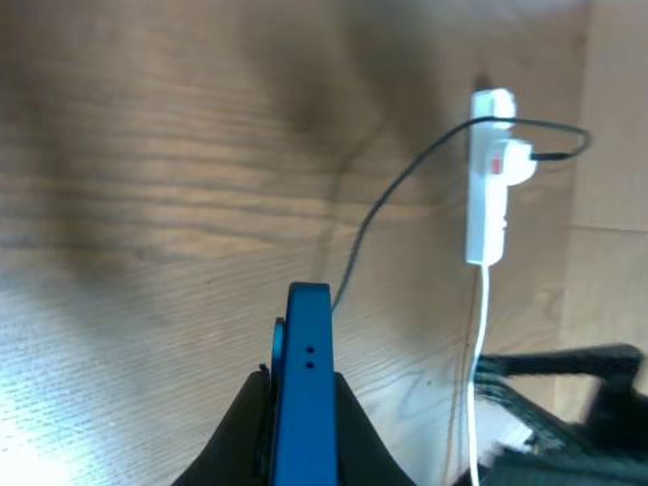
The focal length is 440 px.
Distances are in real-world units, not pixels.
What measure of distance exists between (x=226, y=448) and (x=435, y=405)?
53.0cm

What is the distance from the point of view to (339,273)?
380mm

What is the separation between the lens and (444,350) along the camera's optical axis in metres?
0.543

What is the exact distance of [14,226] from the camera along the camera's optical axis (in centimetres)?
19.8

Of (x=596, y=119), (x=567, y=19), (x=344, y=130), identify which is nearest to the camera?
(x=344, y=130)

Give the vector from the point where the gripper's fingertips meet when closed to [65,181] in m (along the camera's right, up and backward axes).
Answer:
(-0.124, 0.065, -0.118)

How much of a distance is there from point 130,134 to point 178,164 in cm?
3.3

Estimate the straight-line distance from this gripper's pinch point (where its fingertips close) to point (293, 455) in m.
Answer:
0.033

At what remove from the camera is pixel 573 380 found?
35.19 inches

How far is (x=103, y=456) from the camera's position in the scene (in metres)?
0.243

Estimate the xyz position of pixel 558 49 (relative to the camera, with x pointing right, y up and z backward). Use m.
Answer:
(0.375, 0.311, -0.720)

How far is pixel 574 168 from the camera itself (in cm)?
84.1

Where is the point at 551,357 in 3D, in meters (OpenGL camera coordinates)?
(0.115, -0.058, -0.227)

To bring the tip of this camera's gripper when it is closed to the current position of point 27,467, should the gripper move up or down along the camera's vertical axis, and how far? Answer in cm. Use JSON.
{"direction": "down", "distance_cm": 8.1}

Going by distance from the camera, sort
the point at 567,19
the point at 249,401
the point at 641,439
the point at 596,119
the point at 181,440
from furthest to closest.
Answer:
the point at 596,119 > the point at 567,19 > the point at 181,440 > the point at 641,439 > the point at 249,401

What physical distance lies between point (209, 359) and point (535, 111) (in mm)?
619

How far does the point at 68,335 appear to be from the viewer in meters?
0.222

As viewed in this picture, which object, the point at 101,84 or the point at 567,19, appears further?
the point at 567,19

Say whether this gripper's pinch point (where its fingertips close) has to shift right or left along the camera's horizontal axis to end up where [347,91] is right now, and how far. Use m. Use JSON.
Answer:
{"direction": "right", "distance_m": 0.025}

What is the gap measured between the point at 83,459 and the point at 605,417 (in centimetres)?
27.3

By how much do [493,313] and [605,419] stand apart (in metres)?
0.437

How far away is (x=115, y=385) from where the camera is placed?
244 mm

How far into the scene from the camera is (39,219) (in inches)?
8.11

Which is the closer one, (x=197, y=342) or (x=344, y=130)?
(x=197, y=342)

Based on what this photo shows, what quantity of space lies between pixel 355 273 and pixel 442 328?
7.47 inches

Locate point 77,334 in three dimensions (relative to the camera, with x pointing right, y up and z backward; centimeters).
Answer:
(-13.1, -4.9, -22.5)

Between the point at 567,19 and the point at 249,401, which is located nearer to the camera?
the point at 249,401
